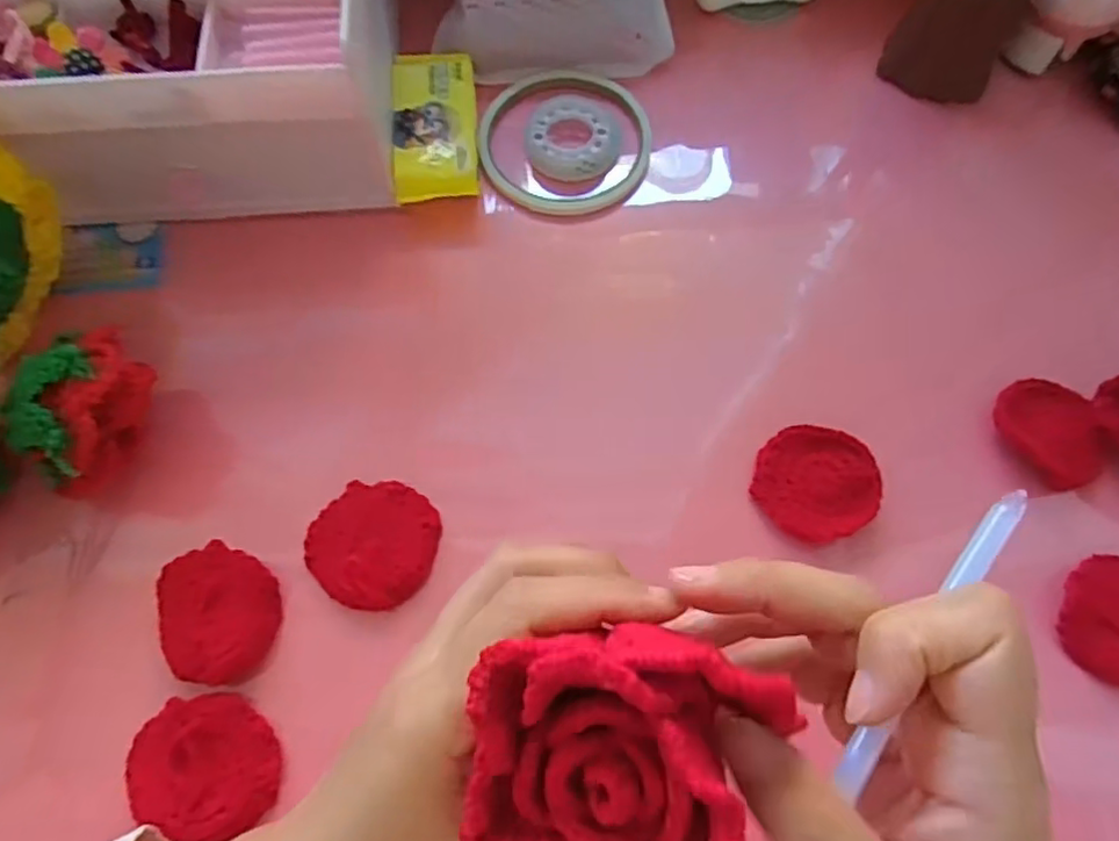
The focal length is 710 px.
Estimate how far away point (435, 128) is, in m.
0.350
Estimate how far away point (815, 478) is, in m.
0.294
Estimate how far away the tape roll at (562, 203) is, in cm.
37.0
